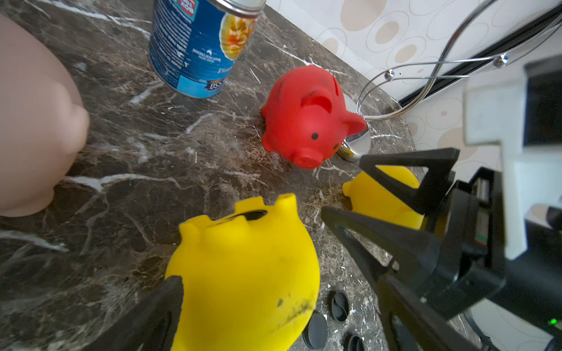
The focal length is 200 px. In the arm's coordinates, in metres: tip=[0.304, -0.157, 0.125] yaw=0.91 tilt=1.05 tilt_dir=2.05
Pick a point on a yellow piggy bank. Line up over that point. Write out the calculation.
Yellow piggy bank: pixel (243, 274)
Where the gripper would land: (252, 284)
Error right in the picture ≈ -0.005 m
Error up in the picture ≈ 0.005 m
Picture right, in the arm's axes = (cos(yaw), sin(yaw)) = (cos(0.91), sin(0.91)) = (0.614, 0.790)
Picture up, in the arm's axes = (-sin(yaw), cos(yaw)) = (-0.790, 0.614)
Move = error right * picture right + error up * picture up = -0.005 * (0.614, 0.790) + 0.005 * (-0.790, 0.614) = (-0.007, -0.001) m
Goal = tip + move = (0.304, -0.157) + (-0.007, -0.001) = (0.297, -0.158) m
Distance to move = sqrt((-0.007)^2 + (-0.001)^2) = 0.007 m
Already lined up (within 0.02 m)? 0.007 < 0.02, so yes
